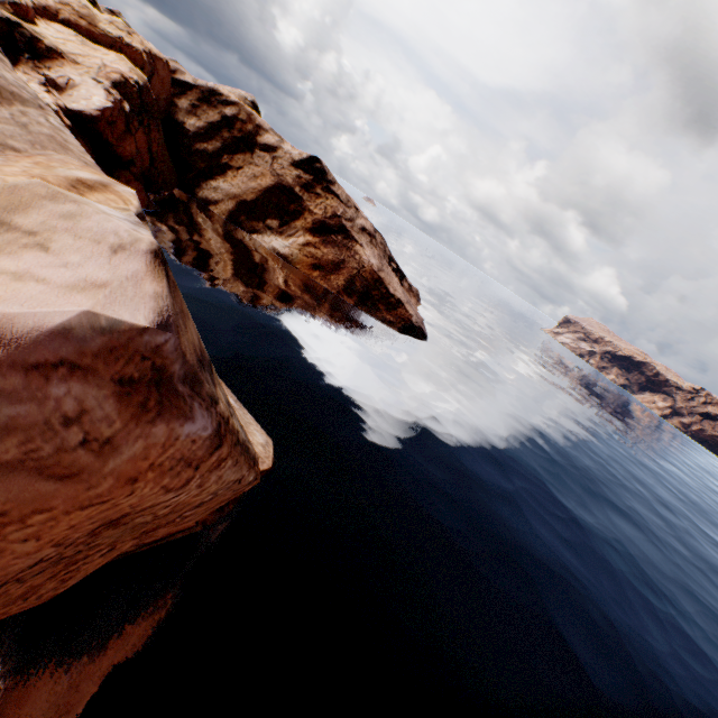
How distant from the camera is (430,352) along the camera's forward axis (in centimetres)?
3716

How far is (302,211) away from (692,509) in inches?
2256

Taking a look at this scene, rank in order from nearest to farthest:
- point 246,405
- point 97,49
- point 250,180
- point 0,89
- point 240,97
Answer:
1. point 0,89
2. point 246,405
3. point 97,49
4. point 250,180
5. point 240,97

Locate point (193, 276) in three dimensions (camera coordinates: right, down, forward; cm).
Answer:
(-1045, -521, 2267)

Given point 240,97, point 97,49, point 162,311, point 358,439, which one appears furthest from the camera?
point 240,97

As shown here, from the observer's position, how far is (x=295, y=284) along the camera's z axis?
31812 millimetres

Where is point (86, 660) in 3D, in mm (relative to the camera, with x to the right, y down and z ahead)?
(-5385, 5962, 7105)

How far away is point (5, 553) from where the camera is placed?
394 centimetres

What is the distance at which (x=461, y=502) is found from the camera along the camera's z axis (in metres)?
18.5

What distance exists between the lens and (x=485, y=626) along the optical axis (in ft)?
42.7

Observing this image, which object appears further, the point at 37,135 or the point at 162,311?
the point at 37,135

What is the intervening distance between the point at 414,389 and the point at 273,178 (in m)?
25.7

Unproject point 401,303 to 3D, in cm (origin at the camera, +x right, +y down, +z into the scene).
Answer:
(432, -571, 3691)

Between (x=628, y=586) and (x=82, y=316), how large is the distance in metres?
28.5

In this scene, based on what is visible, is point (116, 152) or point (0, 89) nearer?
point (0, 89)

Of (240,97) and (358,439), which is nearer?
(358,439)

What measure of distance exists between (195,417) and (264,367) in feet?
46.2

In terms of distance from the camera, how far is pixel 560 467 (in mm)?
30594

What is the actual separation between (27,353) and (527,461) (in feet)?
99.1

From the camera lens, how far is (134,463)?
4.29m

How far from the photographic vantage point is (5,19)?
20.3 m

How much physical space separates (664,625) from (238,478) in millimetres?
25723

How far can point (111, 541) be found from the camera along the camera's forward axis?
5.40 m
